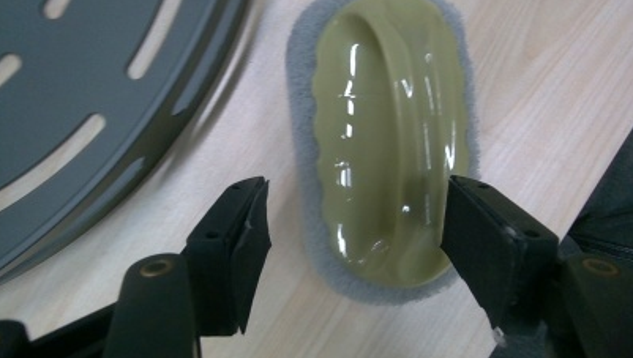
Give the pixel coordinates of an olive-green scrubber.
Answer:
(392, 139)

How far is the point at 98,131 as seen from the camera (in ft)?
0.488

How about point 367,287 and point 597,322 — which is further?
point 367,287

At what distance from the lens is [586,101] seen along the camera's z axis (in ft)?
0.579

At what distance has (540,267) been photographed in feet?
0.225

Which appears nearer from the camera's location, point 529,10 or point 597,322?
point 597,322

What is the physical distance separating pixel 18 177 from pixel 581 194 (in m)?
0.272

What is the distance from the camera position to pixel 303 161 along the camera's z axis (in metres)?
0.153

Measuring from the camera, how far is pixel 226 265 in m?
0.070

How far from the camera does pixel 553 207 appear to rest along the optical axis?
17.8 cm

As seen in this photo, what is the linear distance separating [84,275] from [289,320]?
0.310ft

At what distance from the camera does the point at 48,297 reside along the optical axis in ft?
0.495

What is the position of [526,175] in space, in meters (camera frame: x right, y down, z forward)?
(0.109, -0.002, 0.175)

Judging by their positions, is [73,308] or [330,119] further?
[73,308]

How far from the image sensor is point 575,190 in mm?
179

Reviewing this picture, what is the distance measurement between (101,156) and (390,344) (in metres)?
0.162

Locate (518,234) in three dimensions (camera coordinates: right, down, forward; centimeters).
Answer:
(4.2, 1.1, 7.0)
